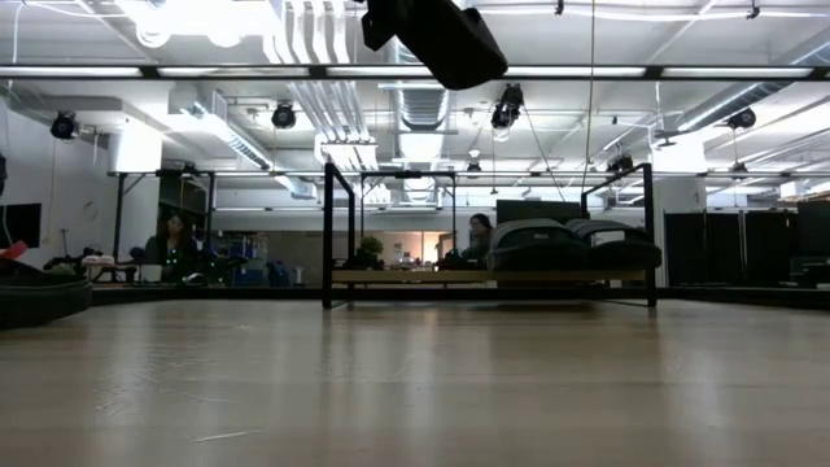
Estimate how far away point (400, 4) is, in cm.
42.6
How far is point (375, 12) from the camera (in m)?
0.442
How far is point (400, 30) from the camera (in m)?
0.447
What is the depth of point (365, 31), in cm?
44.8
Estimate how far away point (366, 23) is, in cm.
44.9
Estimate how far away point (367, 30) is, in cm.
44.6
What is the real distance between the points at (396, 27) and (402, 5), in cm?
2.3
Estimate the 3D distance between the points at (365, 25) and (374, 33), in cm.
1.6
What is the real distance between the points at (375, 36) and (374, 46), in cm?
1.2
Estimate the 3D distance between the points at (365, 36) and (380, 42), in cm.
1.7
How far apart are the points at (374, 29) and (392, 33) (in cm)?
1.9
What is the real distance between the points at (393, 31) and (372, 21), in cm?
2.4
